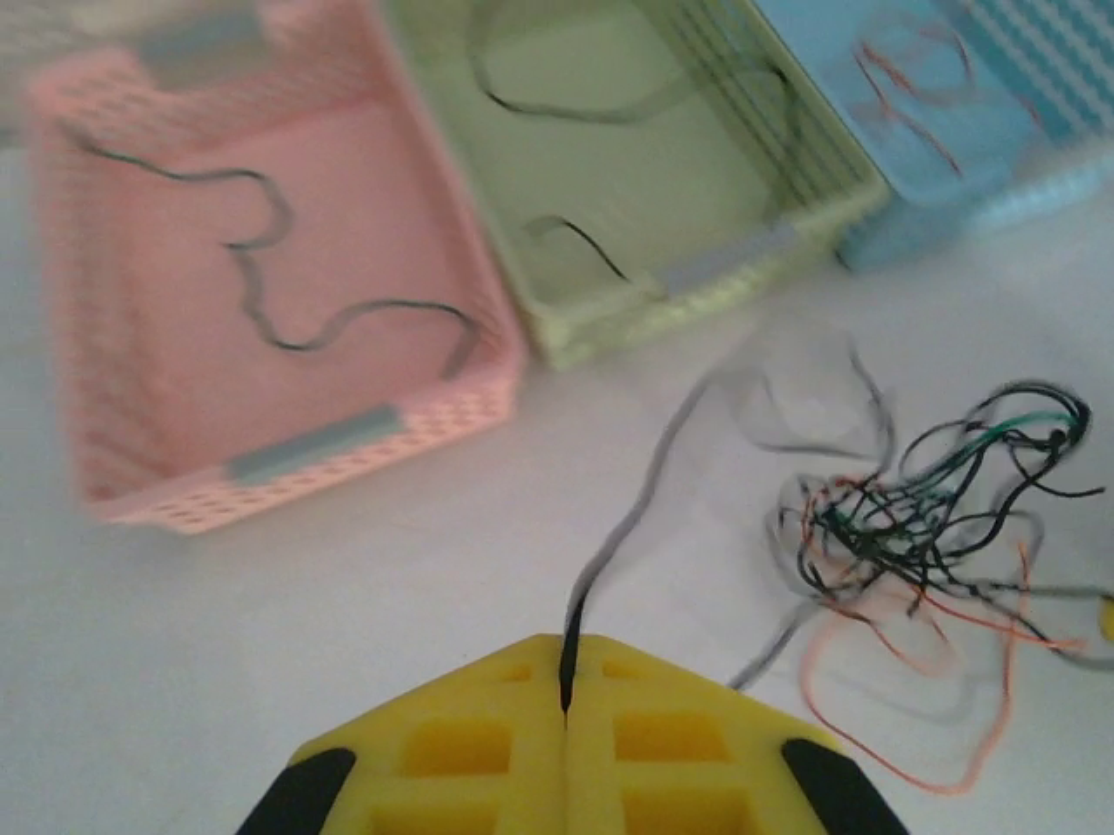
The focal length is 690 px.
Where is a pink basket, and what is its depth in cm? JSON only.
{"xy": [202, 427], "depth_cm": 39.4}
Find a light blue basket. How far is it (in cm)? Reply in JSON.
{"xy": [946, 160], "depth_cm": 46.7}
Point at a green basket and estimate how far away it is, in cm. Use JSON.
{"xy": [709, 199], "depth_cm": 45.4}
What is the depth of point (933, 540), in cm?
36.7
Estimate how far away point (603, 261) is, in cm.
43.6
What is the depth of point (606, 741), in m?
0.066
